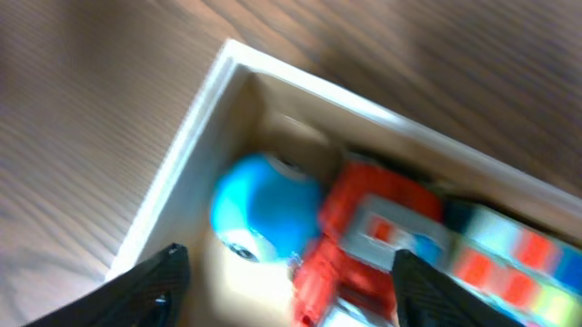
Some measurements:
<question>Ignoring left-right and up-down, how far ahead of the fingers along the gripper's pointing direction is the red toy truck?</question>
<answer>The along-axis distance from the fingertips to the red toy truck works out to 3.3 cm.</answer>
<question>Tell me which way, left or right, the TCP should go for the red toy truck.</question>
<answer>Compared with the jaws, the red toy truck is off to the right.</answer>
